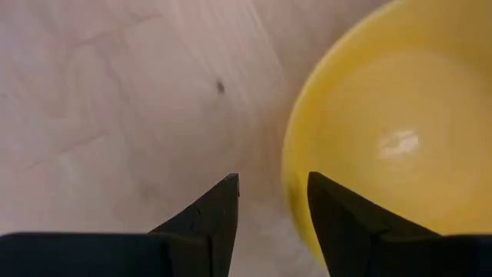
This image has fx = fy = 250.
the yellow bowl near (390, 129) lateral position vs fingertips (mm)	right by 61
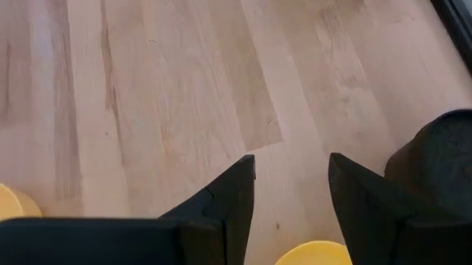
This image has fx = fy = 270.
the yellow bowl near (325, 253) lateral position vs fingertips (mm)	right by 50
